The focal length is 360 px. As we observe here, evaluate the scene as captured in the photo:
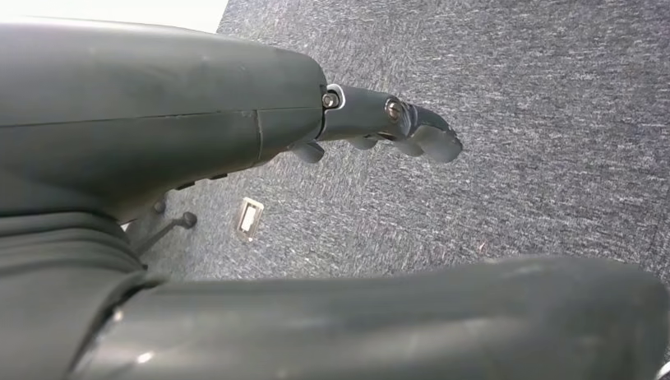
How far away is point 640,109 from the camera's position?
476 mm

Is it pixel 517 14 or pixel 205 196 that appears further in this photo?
pixel 205 196

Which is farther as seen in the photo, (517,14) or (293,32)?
(293,32)

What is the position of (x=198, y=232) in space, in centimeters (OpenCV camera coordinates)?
(-37.9, 11.8, 98.4)

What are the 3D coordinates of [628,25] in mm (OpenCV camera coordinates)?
(425, -239, 507)

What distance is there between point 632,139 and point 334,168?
1.608ft

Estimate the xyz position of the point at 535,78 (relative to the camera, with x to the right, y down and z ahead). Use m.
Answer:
(0.320, -0.178, 0.560)

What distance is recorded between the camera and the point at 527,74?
0.569 metres

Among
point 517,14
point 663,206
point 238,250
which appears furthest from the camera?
point 238,250

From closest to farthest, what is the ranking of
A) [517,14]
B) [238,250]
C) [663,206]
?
[663,206]
[517,14]
[238,250]

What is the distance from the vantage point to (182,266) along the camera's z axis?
0.995 meters

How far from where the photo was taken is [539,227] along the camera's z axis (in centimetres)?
51.0

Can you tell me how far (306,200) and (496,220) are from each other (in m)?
0.389

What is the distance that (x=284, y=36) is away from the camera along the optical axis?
38.51 inches

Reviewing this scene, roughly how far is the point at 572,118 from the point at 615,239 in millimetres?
182

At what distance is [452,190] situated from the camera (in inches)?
23.46

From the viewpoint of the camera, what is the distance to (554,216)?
1.649 ft

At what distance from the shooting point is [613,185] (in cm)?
47.3

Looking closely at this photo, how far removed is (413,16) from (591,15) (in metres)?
0.312

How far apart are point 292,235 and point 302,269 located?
0.079 meters

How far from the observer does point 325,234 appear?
72.6cm

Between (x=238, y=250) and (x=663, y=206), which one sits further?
(x=238, y=250)

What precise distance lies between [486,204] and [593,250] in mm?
151
